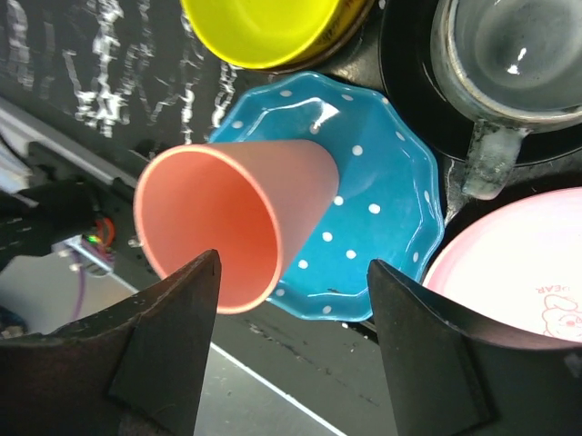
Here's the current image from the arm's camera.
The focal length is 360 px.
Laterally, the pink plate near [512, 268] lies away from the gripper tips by 152 millimetres right.
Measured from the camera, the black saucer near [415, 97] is 226 millimetres away.
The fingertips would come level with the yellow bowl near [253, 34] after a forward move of 181 millimetres.
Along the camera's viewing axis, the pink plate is 244 millimetres out.
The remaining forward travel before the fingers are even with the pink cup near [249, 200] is 86 millimetres.
